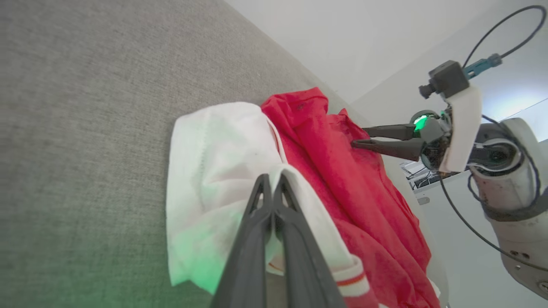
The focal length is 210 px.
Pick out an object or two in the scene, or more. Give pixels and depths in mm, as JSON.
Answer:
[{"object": "pale wall", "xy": [364, 39], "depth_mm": 595}, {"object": "garment", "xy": [342, 171], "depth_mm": 203}]

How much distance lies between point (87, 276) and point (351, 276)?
4.17 inches

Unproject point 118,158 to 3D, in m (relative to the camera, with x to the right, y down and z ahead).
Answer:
(-0.076, 0.007, 0.105)

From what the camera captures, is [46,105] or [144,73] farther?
[144,73]

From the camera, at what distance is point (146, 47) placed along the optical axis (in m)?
0.146

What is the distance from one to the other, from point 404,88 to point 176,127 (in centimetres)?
91.7

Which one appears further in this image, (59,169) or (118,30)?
(118,30)

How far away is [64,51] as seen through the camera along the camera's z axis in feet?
0.362

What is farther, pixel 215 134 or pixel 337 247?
pixel 215 134

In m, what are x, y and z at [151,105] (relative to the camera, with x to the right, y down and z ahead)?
(-0.073, -0.023, 0.128)

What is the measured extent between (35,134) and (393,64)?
83.2cm

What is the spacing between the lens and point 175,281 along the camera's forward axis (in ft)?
0.323

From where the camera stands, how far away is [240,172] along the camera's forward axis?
0.111 meters

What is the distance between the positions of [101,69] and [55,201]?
7.6 centimetres

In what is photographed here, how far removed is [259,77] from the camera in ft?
0.728

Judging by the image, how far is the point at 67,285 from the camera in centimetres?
7.6

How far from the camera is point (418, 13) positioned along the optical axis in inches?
21.59

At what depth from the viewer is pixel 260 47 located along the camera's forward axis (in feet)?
0.876
